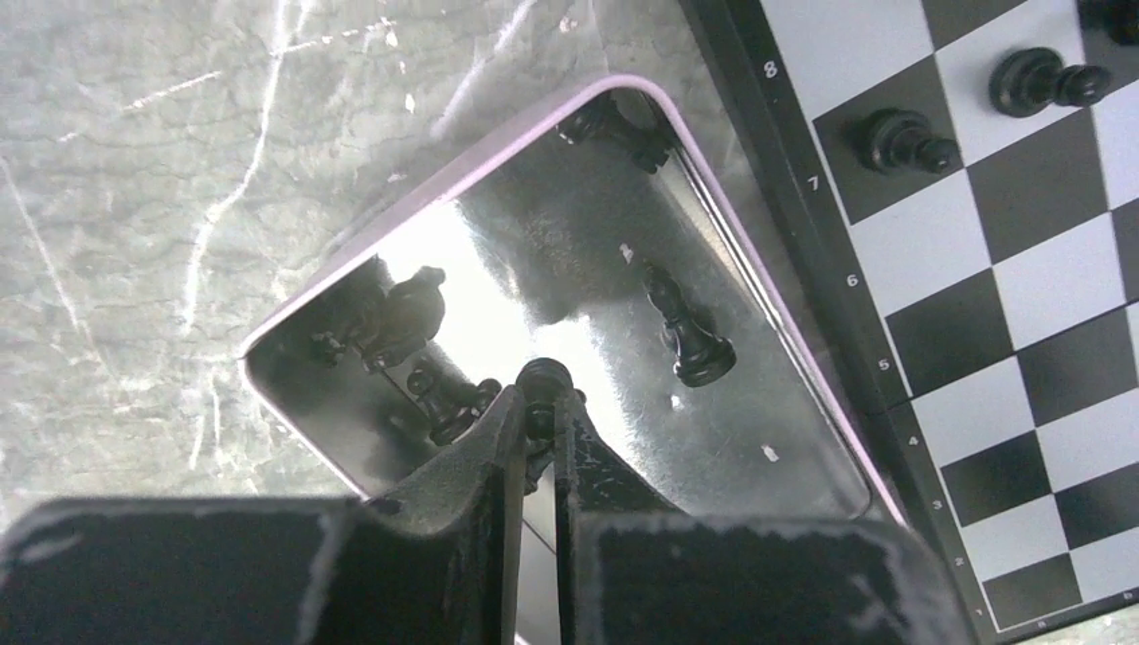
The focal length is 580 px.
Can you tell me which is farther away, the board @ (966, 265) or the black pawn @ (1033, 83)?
board
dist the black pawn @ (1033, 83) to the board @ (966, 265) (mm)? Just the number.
48
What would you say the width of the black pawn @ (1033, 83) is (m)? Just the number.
0.013
